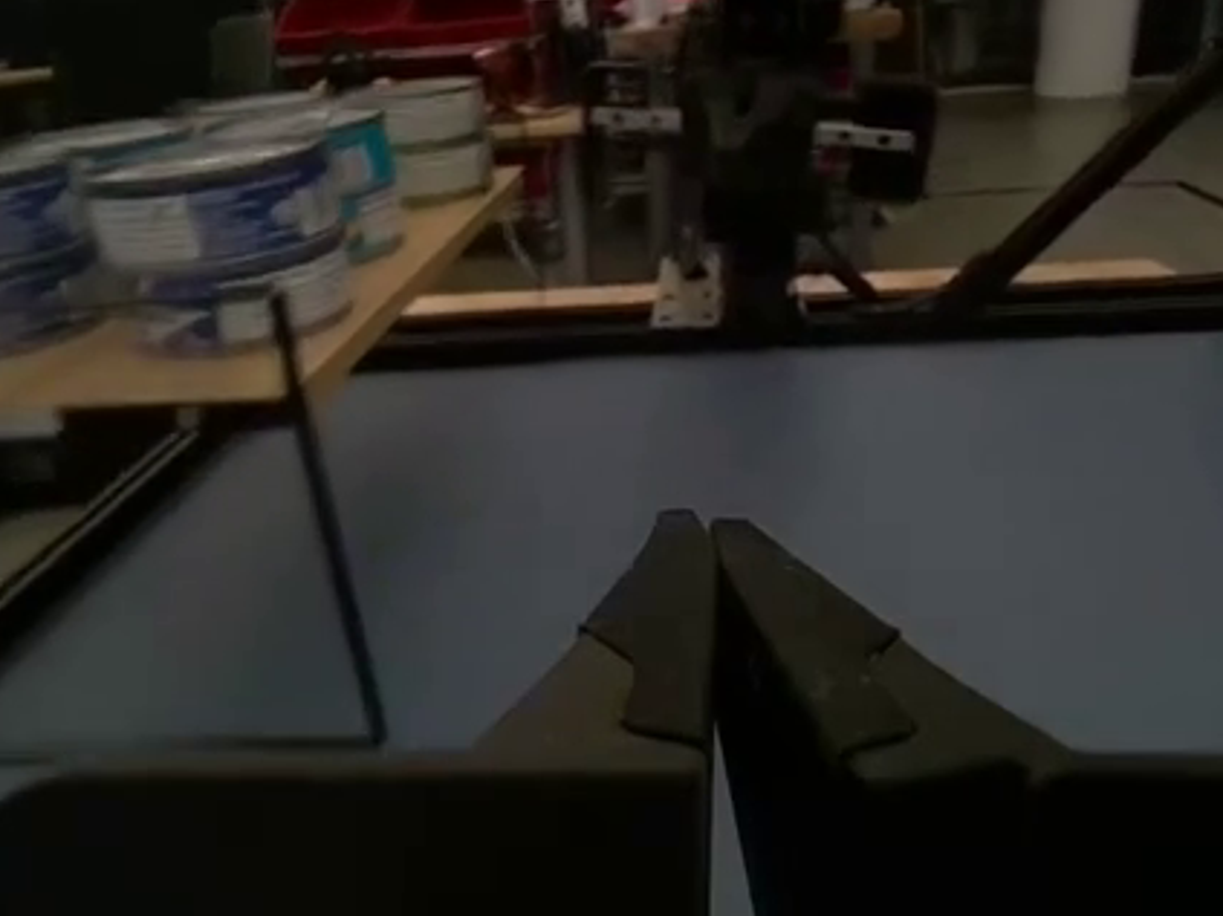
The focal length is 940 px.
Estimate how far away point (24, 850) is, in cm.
3.6
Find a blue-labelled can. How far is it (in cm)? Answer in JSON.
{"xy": [206, 313], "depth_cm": 32.4}
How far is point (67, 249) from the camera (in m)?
0.358
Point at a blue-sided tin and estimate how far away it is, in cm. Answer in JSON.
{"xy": [200, 209], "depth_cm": 31.0}
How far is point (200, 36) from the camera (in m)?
4.060
